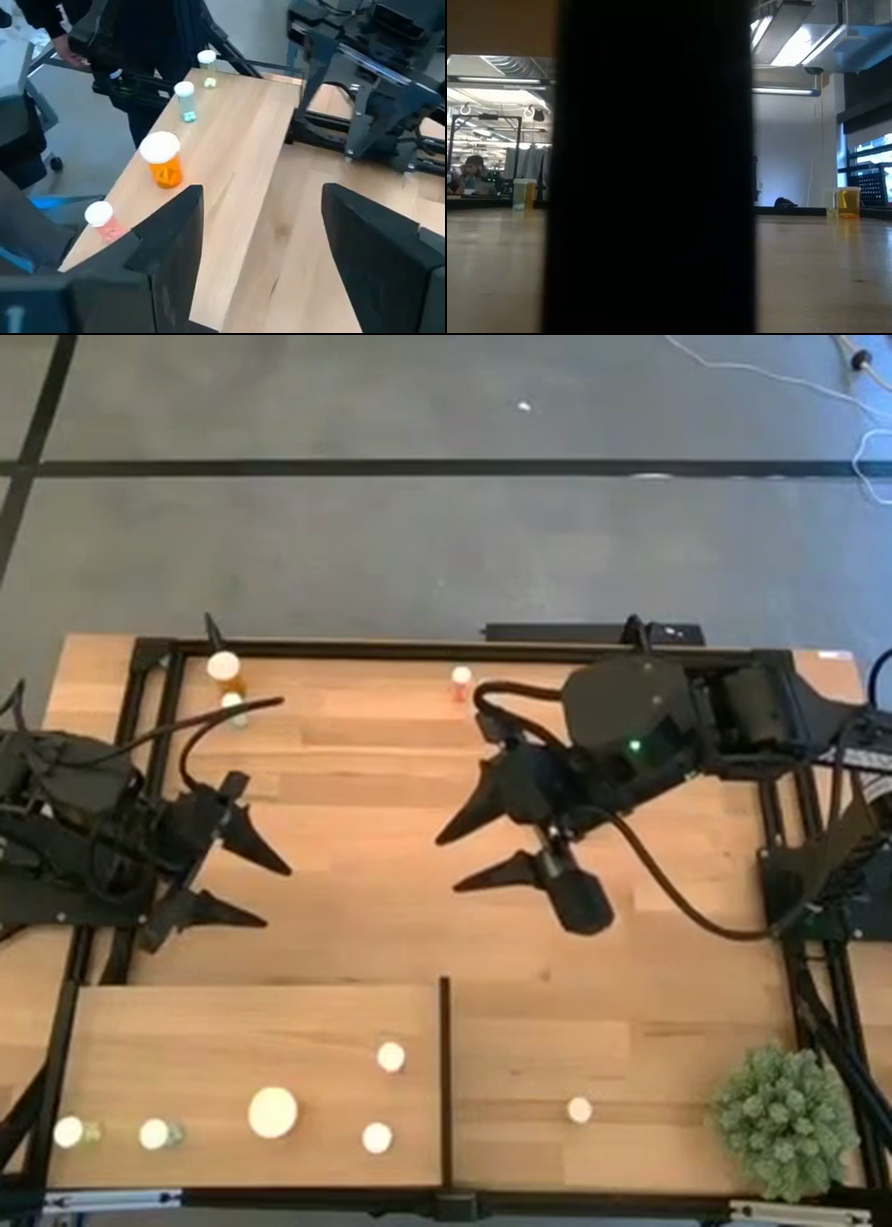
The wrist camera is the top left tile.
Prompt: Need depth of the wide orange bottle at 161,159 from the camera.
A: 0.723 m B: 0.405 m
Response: B: 0.405 m

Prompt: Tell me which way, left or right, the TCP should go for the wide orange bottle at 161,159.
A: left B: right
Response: A: left

